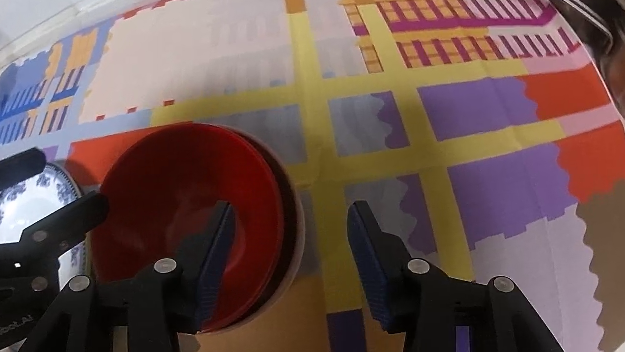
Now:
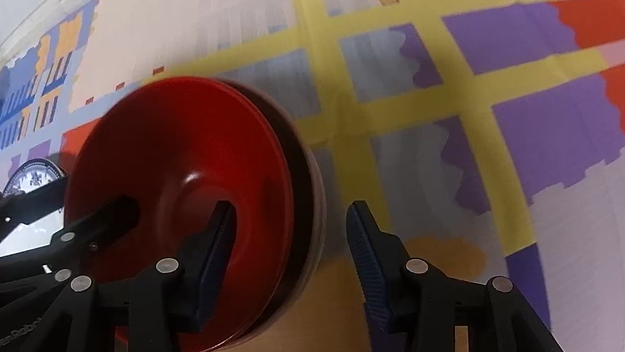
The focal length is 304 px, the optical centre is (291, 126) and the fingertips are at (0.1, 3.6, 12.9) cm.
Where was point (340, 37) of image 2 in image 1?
[329, 98]
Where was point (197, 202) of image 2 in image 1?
[194, 219]
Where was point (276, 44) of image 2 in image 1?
[275, 97]
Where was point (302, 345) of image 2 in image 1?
[275, 344]
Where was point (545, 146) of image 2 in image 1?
[491, 203]
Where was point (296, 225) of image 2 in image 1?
[284, 244]
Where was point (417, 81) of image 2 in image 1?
[388, 142]
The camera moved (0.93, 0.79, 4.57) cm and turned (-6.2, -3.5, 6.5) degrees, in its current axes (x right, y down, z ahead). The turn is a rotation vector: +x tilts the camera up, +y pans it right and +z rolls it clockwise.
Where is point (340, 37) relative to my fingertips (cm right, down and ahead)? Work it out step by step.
In image 1: (329, 98)
Lens distortion: too large to triangulate
Depth ≈ 22.4 cm
Right of the camera ≈ 3.8 cm
Down from the camera ≈ -6.9 cm
Offset = (right, down, depth) - fingertips = (3.8, -6.9, 22.4) - (0.1, 3.6, 12.9) = (3.7, -10.5, 9.5) cm
Is that point where the fingertips would close? no
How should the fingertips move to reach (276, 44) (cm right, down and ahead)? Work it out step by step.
In image 1: (275, 97)
Lens distortion: too large to triangulate
Depth ≈ 23.6 cm
Right of the camera ≈ -1.2 cm
Down from the camera ≈ -6.6 cm
Offset = (right, down, depth) - fingertips = (-1.2, -6.6, 23.6) - (0.1, 3.6, 12.9) = (-1.3, -10.2, 10.7) cm
Is that point where the fingertips would close? no
